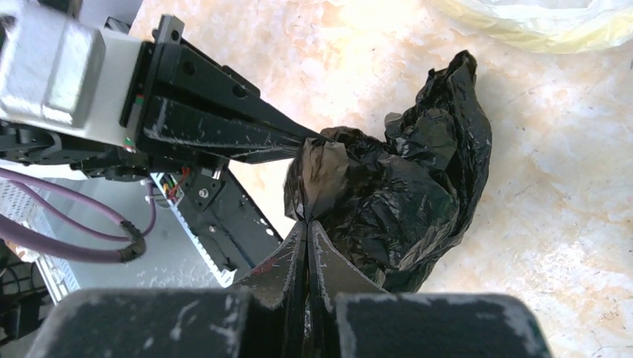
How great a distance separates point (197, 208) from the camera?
1.590 feet

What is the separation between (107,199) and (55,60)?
56.8 cm

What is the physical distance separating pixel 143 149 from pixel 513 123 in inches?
11.82

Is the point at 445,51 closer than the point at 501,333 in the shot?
No

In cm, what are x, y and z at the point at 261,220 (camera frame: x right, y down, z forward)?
(-7.4, 5.3, 43.7)

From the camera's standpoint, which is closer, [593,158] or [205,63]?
[205,63]

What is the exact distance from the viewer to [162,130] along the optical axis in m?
0.168

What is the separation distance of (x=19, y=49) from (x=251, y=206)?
1.108 feet

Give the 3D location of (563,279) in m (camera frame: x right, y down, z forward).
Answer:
(0.217, 0.086, 0.279)

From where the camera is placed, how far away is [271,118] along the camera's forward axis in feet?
0.678

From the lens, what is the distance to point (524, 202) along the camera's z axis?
0.291 metres

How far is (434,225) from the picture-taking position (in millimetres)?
189

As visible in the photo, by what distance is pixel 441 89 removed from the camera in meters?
0.249

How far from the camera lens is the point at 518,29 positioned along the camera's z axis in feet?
0.686

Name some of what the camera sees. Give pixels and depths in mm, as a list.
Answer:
- bench (568, 209): 275 mm

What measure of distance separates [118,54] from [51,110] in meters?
0.047

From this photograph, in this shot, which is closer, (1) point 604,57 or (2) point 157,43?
(2) point 157,43

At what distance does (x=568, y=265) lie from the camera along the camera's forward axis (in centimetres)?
27.7
